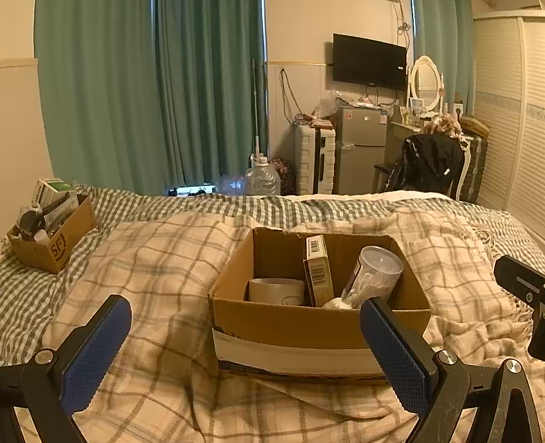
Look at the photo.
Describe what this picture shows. Two dark gripper jaws with blue inner pads are in front of an open cardboard box holding a few items, with curtains, a small fridge and a suitcase in the background.
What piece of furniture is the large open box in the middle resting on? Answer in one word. Bed
How far away from the viewer does the open carton @ x=319, y=321 sit? 0.23 m
How far are pixel x=346, y=415 and the white cup @ x=276, y=290 from each other? 0.18 m
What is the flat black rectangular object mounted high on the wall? A television
How far does pixel x=230, y=193 sit from the small cardboard box @ x=50, y=237? 1.65 m
